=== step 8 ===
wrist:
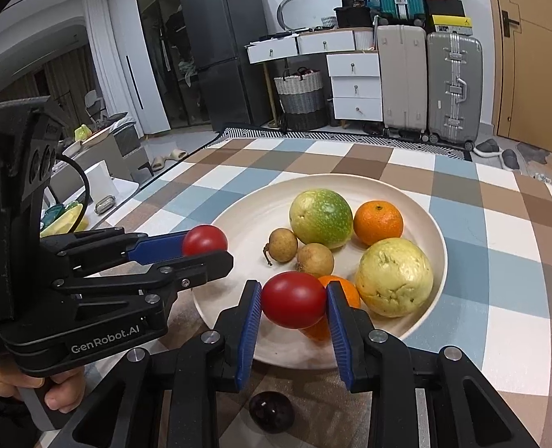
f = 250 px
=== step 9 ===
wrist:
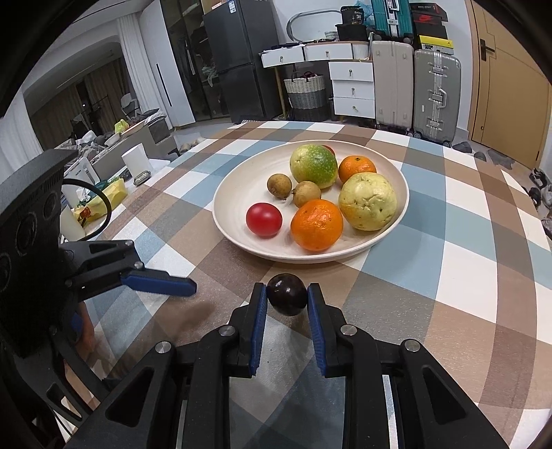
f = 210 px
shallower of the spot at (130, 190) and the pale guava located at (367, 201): pale guava located at (367, 201)
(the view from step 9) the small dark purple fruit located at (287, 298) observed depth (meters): 0.11
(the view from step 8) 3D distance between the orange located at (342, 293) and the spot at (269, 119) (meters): 2.24
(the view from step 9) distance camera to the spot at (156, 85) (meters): 2.21
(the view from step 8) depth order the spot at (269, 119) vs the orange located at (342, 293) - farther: spot at (269, 119)
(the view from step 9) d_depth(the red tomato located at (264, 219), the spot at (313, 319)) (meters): 0.08
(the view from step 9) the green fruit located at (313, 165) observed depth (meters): 0.19
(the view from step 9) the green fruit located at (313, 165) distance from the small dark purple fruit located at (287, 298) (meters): 0.13
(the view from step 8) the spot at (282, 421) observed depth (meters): 0.10
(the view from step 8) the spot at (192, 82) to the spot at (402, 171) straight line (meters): 2.57
